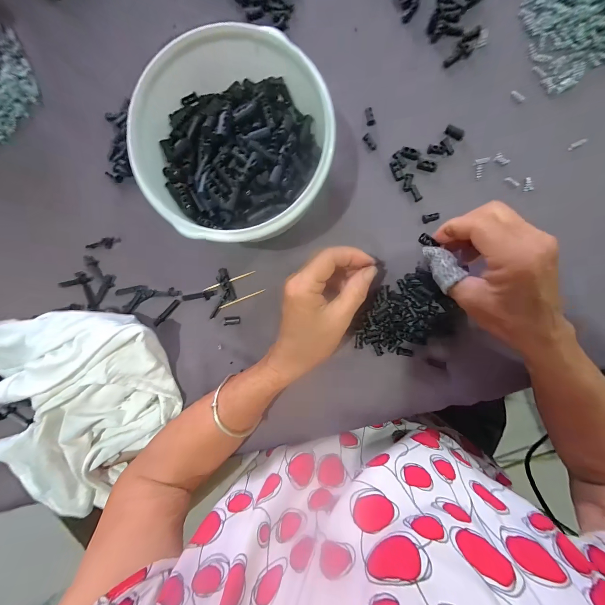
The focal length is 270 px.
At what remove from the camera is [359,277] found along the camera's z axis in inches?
8.85

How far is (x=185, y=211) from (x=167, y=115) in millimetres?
87

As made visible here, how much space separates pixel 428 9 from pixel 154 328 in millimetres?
427

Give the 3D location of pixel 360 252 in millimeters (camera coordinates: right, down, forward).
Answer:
(50, -43, 229)

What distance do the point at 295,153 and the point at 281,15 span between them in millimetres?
168

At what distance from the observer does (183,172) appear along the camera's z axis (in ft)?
0.788

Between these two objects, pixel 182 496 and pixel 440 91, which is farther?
pixel 440 91

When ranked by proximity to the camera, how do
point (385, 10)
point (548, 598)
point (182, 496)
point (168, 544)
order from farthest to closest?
point (385, 10) → point (182, 496) → point (168, 544) → point (548, 598)

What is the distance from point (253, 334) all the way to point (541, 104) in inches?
14.48

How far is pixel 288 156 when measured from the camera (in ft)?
0.733

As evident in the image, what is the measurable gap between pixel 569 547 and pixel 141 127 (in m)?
0.442

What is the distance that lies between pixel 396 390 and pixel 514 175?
24.9cm

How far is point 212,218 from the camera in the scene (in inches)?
9.16

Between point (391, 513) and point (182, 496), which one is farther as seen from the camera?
point (182, 496)

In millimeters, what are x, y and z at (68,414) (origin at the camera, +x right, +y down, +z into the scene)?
(-232, 112, 263)

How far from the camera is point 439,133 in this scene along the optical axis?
0.266m

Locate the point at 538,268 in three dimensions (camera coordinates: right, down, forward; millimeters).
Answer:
(154, -22, 173)

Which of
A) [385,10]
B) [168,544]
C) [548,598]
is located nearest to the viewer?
[548,598]

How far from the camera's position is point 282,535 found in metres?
0.199

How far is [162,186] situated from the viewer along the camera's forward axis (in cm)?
23.8

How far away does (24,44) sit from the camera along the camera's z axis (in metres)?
0.279

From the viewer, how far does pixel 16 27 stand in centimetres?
27.9

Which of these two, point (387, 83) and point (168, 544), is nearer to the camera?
point (168, 544)
